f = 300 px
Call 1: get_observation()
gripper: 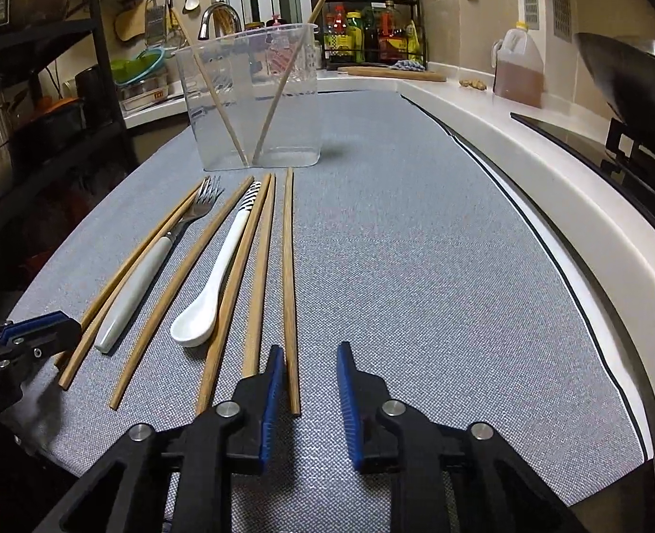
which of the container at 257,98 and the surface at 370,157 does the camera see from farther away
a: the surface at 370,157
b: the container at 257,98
a
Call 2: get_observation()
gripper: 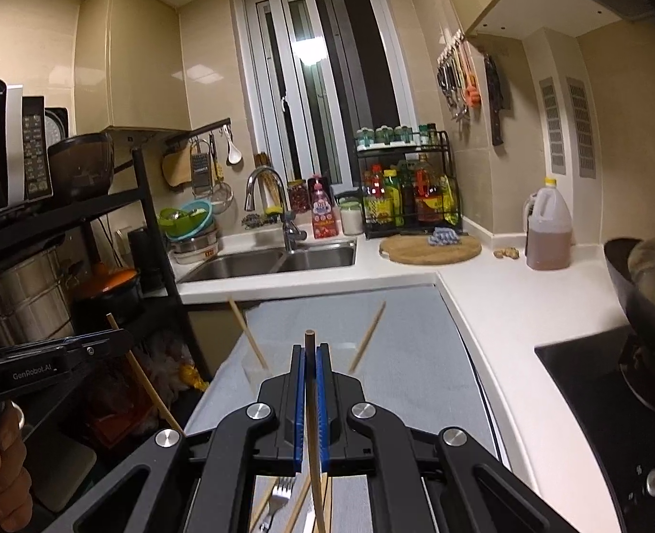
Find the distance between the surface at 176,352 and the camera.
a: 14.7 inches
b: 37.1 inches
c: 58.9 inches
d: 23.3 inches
b
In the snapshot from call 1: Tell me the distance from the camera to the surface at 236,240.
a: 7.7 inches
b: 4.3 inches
a
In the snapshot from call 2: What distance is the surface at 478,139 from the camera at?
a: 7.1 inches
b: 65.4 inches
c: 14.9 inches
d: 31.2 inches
d
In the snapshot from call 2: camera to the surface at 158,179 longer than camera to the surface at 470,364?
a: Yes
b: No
a
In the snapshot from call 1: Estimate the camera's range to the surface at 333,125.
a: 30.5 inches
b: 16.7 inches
b
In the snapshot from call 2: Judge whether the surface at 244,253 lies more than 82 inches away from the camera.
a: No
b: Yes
a
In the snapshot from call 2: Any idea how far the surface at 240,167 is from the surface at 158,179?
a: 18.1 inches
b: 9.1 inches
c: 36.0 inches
a
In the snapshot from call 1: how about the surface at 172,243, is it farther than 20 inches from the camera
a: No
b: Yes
a
